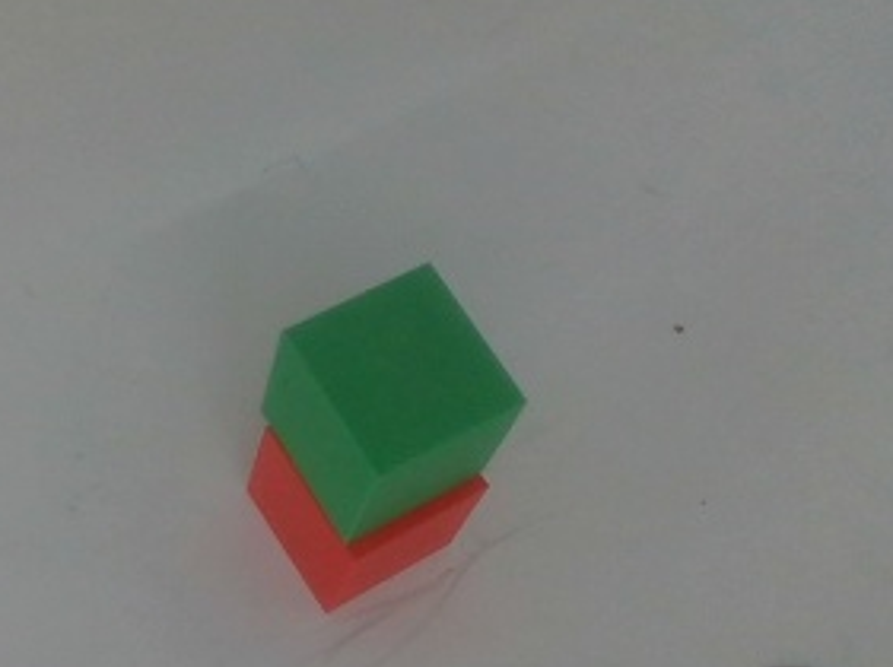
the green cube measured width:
0.06 m
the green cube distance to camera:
0.38 m
